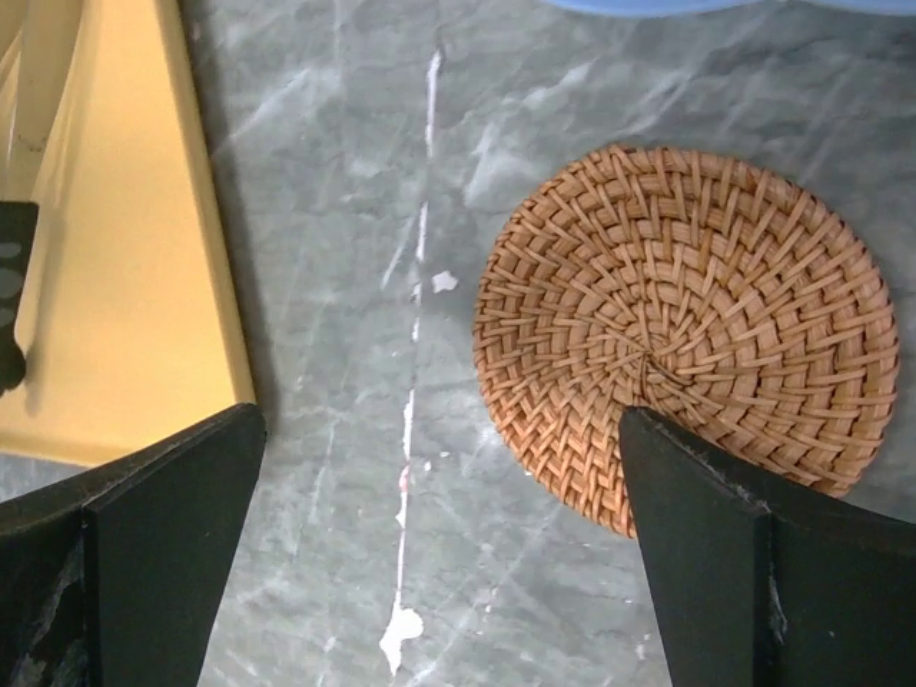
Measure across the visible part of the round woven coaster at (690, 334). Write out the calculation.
True size ≈ 9.8 cm
Edges: (477, 368), (888, 289)
Size in pixels = sqrt((888 - 477)^2 + (368 - 289)^2) = 419 px
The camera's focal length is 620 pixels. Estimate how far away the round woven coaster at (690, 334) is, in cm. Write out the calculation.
Depth = focal length * true size / size in pixels = 620 * 9.8 / 419 = 14.5 cm
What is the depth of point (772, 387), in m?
0.136
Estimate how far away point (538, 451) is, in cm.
17.1
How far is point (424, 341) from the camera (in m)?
0.190
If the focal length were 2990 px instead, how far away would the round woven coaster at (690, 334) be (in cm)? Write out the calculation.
Depth = focal length * true size / size in pixels = 2990 * 9.8 / 419 = 69.9 cm
